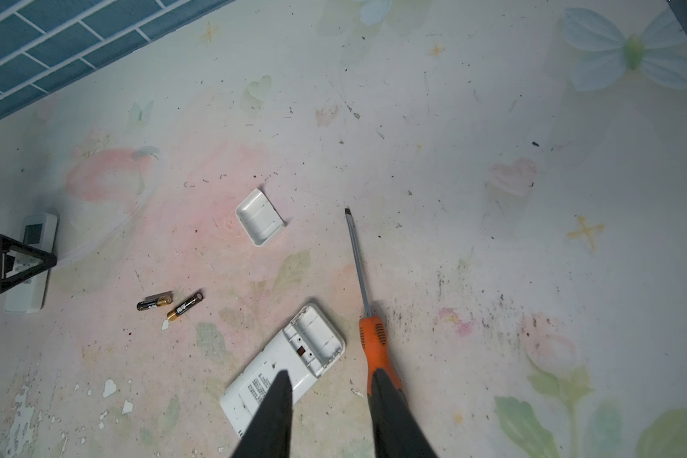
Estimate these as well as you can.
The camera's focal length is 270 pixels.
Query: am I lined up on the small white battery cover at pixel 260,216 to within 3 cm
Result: No.
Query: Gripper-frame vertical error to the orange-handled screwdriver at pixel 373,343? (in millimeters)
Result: Down: 95 mm.
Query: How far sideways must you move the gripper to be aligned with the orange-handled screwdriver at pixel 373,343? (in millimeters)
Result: Right: 41 mm.
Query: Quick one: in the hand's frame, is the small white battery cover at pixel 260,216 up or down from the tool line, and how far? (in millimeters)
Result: Down: 38 mm.
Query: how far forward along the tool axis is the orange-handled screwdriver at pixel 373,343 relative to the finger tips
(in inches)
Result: 4.0 in.
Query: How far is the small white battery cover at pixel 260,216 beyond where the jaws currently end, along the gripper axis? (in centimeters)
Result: 21.7 cm.
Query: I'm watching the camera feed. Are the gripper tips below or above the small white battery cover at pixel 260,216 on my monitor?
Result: Below.
